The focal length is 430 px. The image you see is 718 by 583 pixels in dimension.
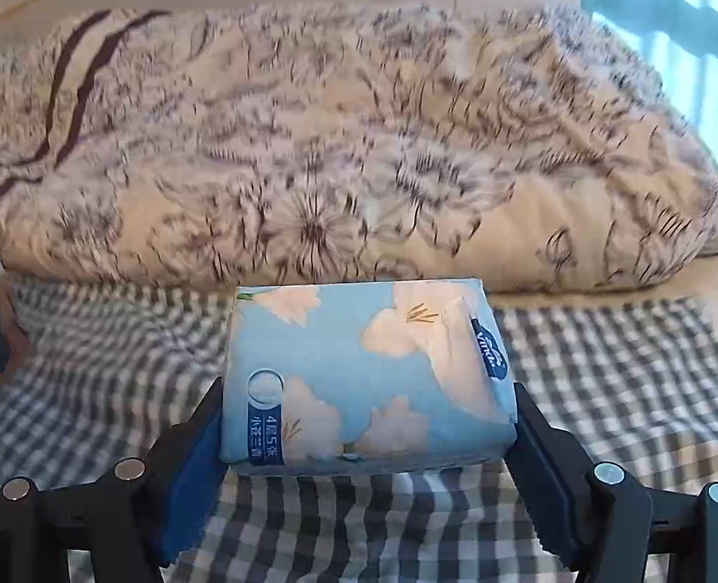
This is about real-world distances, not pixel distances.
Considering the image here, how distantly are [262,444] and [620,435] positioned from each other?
0.21 m

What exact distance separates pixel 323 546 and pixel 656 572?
16.6cm

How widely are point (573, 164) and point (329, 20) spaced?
45.4 cm

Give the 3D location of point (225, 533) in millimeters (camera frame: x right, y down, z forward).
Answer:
(-67, 122, 183)

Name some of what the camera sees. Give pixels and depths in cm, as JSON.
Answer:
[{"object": "blue flowered tissue pack", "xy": [364, 376], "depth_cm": 10.3}]

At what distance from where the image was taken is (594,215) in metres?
0.29

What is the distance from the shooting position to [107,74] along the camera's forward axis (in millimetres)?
585

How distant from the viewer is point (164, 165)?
0.42 m

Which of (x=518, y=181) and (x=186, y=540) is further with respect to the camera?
(x=518, y=181)

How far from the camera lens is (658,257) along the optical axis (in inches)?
11.26

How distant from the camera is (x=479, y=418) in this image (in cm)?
9.6

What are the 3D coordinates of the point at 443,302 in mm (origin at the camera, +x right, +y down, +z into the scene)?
(23, 3, 115)

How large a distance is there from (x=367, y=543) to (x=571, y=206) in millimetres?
273

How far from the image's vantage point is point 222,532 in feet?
0.60

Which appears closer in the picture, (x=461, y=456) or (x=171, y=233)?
(x=461, y=456)

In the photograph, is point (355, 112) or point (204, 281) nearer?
point (204, 281)

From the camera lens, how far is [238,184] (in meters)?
0.36

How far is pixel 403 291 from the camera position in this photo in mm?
119
